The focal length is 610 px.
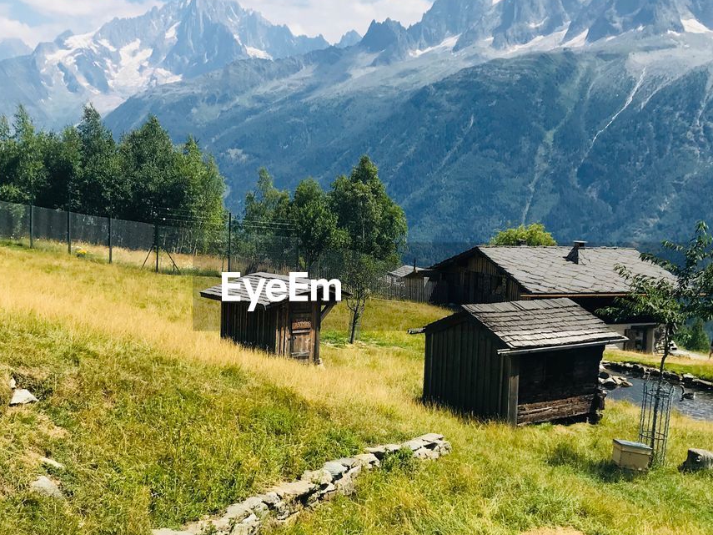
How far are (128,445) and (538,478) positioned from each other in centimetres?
923

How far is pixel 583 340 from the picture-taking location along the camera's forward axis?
21.3 meters

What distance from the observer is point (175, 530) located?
9144 mm

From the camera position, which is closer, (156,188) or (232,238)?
(232,238)

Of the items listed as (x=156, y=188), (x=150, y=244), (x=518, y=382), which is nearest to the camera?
(x=518, y=382)

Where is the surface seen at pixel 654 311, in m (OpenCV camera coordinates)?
(9.10, 1.37, 18.77)

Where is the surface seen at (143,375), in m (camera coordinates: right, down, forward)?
(-4.55, 2.31, 13.04)

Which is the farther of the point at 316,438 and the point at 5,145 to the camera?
the point at 5,145

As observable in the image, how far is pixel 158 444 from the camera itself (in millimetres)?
10953

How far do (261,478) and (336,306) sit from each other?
3492 centimetres

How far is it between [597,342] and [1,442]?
62.0 ft

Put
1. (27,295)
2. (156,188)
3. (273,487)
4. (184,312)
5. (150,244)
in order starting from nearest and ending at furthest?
(273,487), (27,295), (184,312), (150,244), (156,188)

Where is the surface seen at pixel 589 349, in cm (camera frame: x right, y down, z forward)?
(874, 308, 2294)

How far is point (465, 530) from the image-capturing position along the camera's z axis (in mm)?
10962

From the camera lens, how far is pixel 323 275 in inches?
1712

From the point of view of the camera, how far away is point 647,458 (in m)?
17.0

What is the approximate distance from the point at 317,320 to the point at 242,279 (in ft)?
10.9

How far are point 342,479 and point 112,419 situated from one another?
14.8 ft

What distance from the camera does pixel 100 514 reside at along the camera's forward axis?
8.84 metres

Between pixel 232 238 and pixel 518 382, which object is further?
pixel 232 238

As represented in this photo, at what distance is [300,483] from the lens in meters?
11.3

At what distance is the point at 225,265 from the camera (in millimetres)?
46497

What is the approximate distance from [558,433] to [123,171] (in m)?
55.0
